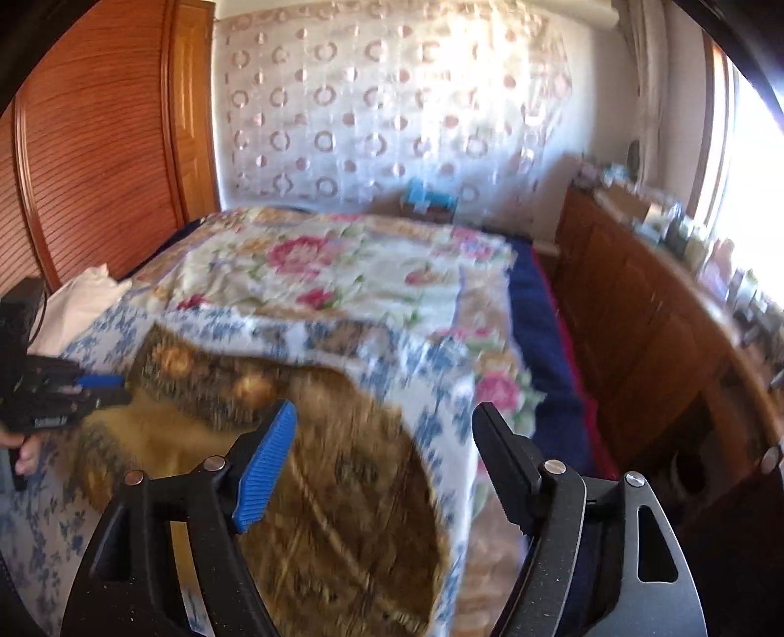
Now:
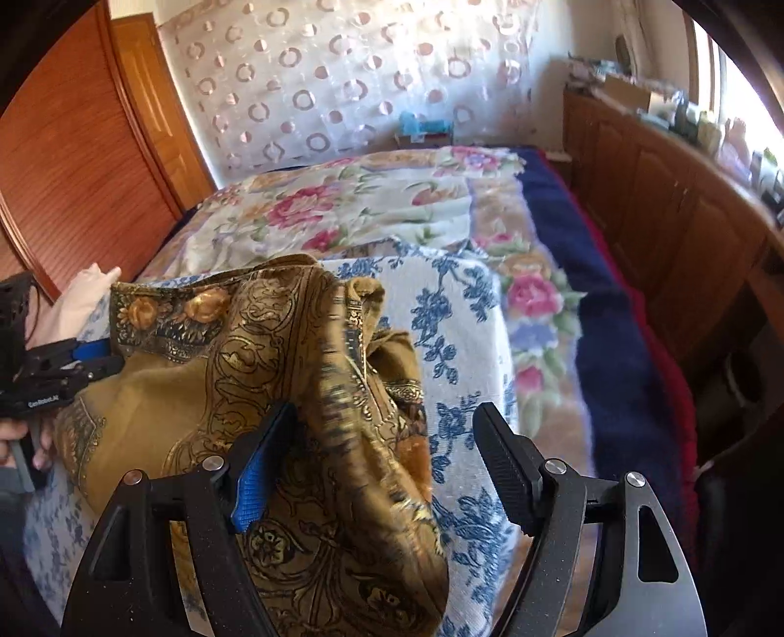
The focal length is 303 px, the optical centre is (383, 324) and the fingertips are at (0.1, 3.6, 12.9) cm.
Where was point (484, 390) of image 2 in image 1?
[457, 492]
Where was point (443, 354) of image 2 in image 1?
[433, 464]
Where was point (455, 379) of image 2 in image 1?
[439, 482]
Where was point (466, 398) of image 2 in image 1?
[446, 494]
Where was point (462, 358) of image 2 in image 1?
[445, 470]
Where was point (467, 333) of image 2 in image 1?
[452, 451]
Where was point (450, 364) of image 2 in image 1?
[437, 472]
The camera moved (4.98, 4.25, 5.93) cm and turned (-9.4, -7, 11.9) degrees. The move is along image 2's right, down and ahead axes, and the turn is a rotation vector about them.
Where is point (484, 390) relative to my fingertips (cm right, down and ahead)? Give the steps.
Same point in image 1: (457, 492)
Lens distortion: too large to triangulate
Depth ≈ 13.9 cm
Right of the camera ≈ 4.9 cm
Down from the camera ≈ 3.2 cm
From the fingertips = (right, down, depth) - fingertips = (4.9, 3.2, 13.9) - (0.1, 3.6, 12.9) = (4.8, -0.4, 1.0) cm
Between the fingers? maybe
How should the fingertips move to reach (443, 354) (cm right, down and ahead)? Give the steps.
Same point in image 1: (433, 464)
Lens distortion: too large to triangulate
Depth ≈ 15.6 cm
Right of the camera = (x - centre x) × depth / focal length = (443 - 383) × 15.6 / 303 = 3.1 cm
Down from the camera = (y - centre y) × depth / focal length = (354 - 324) × 15.6 / 303 = 1.5 cm
From the fingertips = (right, down, depth) - fingertips = (3.1, 1.5, 15.6) - (0.1, 3.6, 12.9) = (3.0, -2.1, 2.7) cm
Between the fingers? no
